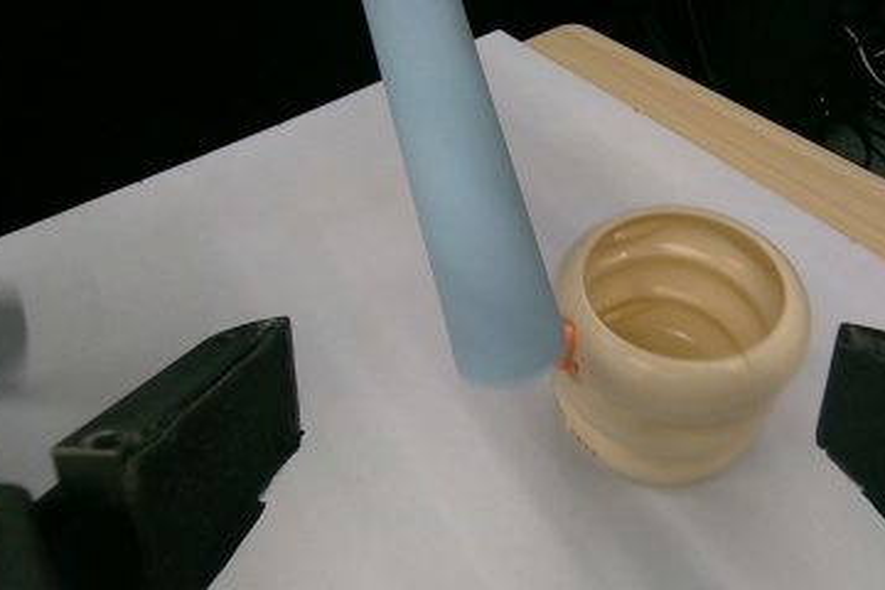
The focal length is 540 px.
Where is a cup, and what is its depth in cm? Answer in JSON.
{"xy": [679, 288], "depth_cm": 26.0}
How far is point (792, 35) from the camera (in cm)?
115.6
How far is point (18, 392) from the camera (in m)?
0.327
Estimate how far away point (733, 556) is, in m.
0.238
